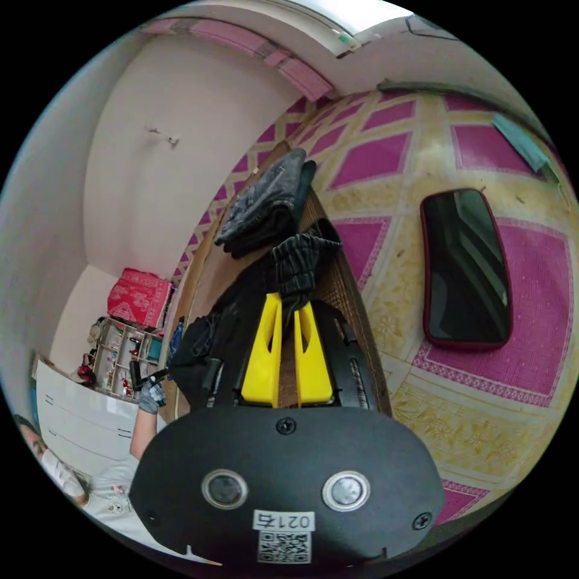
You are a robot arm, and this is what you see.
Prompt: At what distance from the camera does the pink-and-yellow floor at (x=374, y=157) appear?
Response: roughly 336 mm

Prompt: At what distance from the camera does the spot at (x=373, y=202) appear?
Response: roughly 297 mm

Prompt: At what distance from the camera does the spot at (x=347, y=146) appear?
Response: roughly 449 mm

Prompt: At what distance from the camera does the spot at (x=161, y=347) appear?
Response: roughly 2782 mm

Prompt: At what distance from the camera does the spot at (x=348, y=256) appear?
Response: roughly 295 mm

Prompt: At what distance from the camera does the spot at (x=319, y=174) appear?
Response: roughly 501 mm

